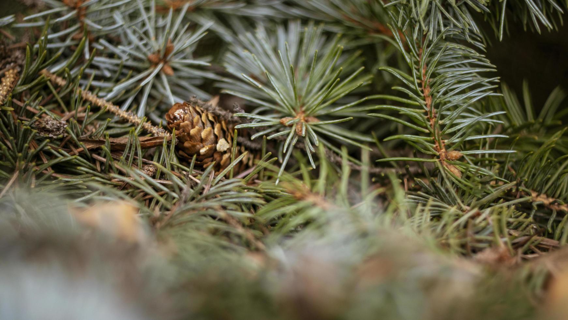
1. Please give distance of the twig at (108,105) from the spot at (30,269).
Around 7.9cm, point to point.
2. i need the depth for the twig at (108,105)
Roughly 16.4cm from the viewpoint.
3. Could you figure out which of the spot at (237,5) and the spot at (0,111) is farther away?
the spot at (237,5)
4. How far apart, point to point, are the brown pine cone at (204,137) and the spot at (237,5)?
Looks like 9.5cm.
5. Calculate the distance from the spot at (9,255) to the spot at (0,111).
They're about 7.2cm apart.
6. Depth of the brown pine cone at (204,137) minus depth of the spot at (9,255)?
Something like 5.4cm.
7. What's the depth to the spot at (30,269)?
Depth: 10.1cm.
